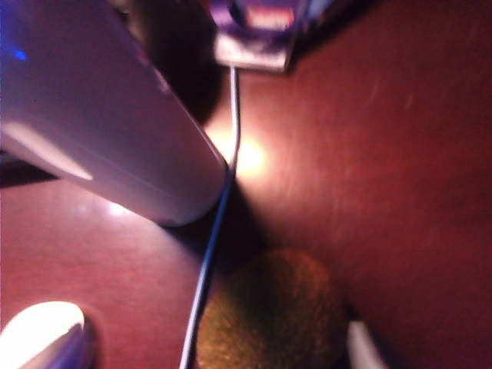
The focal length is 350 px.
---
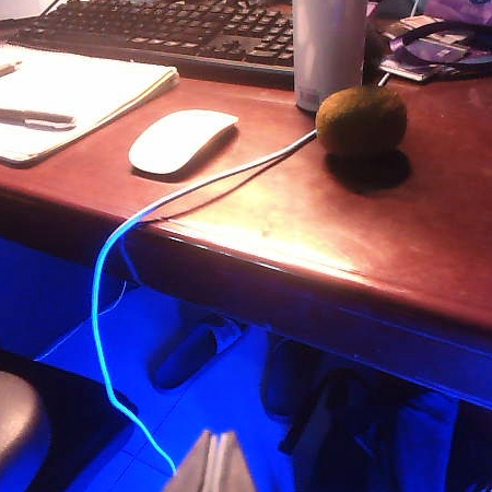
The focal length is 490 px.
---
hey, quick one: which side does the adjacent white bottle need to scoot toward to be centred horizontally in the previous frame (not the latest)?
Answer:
Right.
